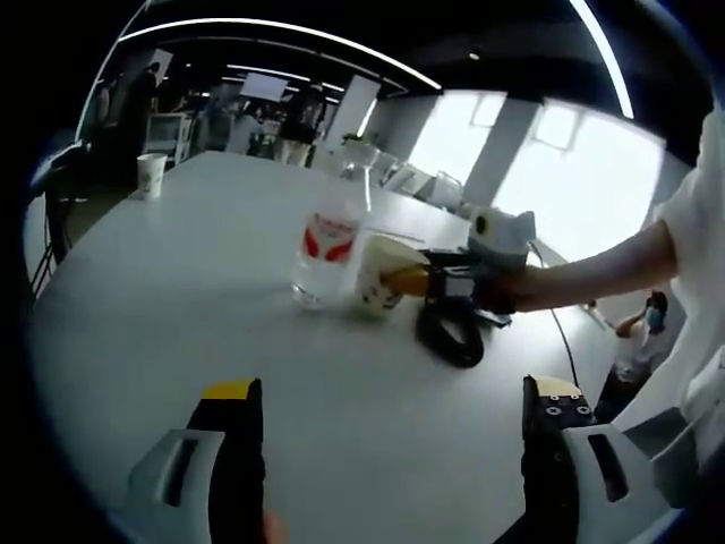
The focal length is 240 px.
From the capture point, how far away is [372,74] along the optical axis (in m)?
3.761

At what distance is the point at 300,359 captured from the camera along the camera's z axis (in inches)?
7.72

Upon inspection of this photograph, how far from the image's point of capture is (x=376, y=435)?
162 millimetres

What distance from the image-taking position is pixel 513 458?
0.171 meters

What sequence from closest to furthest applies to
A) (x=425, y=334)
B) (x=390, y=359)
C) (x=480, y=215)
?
(x=390, y=359), (x=480, y=215), (x=425, y=334)

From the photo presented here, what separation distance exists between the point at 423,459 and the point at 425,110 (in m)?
5.109

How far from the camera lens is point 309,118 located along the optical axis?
2.026 meters

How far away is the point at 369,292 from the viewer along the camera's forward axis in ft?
0.875

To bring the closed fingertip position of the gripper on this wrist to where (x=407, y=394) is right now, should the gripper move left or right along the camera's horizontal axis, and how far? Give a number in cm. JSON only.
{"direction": "right", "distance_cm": 2.3}

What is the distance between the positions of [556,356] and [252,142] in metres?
3.167

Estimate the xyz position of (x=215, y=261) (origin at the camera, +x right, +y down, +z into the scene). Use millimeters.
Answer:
(-213, -22, 246)

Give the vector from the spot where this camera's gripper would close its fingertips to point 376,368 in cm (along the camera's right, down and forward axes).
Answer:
(-0.6, 3.7, 9.9)

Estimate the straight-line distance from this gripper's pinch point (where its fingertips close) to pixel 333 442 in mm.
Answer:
81

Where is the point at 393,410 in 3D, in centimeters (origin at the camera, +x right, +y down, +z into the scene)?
(0.7, 11.6, 18.8)

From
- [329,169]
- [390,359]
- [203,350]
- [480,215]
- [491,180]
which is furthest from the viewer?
[329,169]

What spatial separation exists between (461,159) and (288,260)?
11.742 ft

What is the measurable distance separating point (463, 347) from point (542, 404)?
222 millimetres

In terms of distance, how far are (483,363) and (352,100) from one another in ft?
19.597

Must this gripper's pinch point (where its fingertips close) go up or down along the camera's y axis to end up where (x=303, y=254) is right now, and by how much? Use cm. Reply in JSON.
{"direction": "up", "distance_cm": 7.5}

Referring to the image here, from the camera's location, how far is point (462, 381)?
0.822 ft

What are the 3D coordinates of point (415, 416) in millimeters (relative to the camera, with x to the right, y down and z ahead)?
(27, 124, 191)

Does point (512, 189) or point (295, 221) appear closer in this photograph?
point (295, 221)

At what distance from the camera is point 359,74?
3986mm

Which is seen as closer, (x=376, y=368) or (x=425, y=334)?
(x=376, y=368)

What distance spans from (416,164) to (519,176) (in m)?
2.157

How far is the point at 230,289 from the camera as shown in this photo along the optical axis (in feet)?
0.731

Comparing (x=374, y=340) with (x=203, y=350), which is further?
(x=374, y=340)
